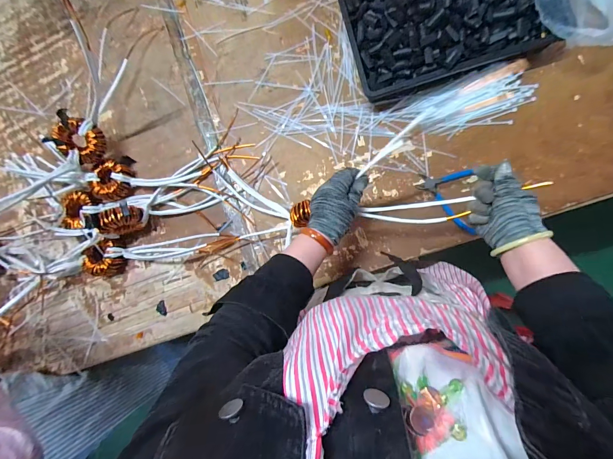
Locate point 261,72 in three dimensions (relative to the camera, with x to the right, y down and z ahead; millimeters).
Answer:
(-99, -344, 650)

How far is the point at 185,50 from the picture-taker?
676mm

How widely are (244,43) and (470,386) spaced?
2.422 ft

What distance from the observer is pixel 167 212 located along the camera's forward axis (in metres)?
0.660

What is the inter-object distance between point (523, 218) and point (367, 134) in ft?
1.112

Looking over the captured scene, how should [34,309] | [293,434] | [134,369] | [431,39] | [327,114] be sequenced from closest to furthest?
[293,434] < [431,39] < [327,114] < [34,309] < [134,369]

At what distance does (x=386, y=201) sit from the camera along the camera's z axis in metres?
0.608

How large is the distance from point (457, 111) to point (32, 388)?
104.6 centimetres

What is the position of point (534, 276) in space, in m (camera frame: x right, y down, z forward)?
(0.269, 0.056, 0.351)

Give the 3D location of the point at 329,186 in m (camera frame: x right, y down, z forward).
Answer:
(0.036, -0.066, 0.453)

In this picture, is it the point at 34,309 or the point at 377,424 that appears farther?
the point at 34,309

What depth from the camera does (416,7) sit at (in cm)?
51.4

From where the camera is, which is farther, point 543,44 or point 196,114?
point 196,114

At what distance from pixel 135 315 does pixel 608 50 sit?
1096 millimetres

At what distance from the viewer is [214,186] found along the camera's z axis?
647mm

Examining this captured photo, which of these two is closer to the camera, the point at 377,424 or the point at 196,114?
the point at 377,424

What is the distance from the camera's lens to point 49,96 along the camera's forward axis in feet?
2.397

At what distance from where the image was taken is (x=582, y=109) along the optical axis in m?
0.555

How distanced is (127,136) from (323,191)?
1.731 feet

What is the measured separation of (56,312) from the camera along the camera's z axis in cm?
72.9

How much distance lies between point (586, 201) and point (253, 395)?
2.225 feet

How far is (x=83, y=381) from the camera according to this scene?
708 millimetres

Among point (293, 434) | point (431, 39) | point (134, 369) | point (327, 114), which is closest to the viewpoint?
point (293, 434)
